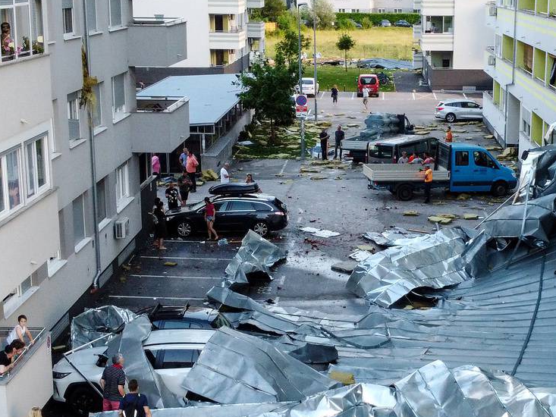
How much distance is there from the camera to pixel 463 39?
2891 inches

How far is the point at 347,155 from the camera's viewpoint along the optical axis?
5031 centimetres

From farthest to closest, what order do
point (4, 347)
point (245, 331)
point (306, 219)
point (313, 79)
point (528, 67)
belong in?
point (313, 79)
point (528, 67)
point (306, 219)
point (245, 331)
point (4, 347)

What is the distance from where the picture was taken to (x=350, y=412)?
18.2m

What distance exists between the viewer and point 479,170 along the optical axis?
40.8m

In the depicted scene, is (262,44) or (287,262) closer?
(287,262)

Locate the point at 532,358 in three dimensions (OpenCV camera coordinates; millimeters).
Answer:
(4857, 2880, 20079)

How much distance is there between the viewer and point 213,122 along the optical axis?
1674 inches

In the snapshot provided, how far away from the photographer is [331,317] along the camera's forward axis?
25.2 meters

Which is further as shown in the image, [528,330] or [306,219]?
[306,219]

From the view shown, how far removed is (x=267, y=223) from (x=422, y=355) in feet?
46.8

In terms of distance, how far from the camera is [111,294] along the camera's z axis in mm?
28141

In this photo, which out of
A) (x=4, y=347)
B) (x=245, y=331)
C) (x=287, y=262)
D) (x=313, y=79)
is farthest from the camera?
(x=313, y=79)

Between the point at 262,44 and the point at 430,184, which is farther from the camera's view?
the point at 262,44

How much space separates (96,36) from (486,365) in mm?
13198

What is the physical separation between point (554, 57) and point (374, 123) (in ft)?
53.9

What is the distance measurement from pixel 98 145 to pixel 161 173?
16527 mm

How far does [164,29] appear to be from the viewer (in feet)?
101

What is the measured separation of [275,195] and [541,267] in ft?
59.1

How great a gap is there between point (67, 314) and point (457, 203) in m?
18.9

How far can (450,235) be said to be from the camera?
3010cm

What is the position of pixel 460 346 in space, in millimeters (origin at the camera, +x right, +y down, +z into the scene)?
(3663, 2772, 21255)

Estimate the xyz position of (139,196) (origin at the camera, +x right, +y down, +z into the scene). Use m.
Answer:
(-4.08, -0.33, 32.29)
